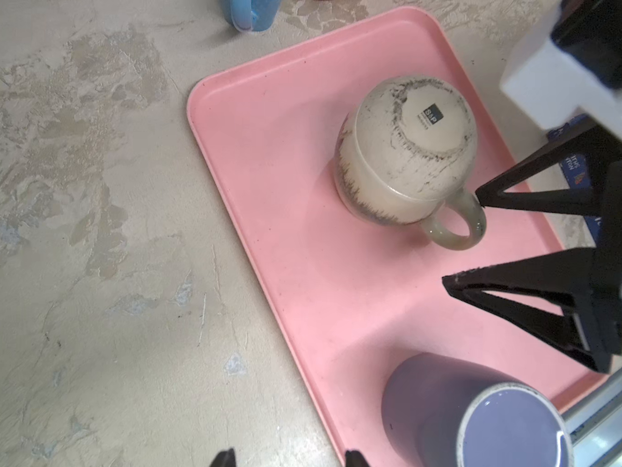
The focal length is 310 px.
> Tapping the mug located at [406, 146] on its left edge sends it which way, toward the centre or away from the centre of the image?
away from the centre
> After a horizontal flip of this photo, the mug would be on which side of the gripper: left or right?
left
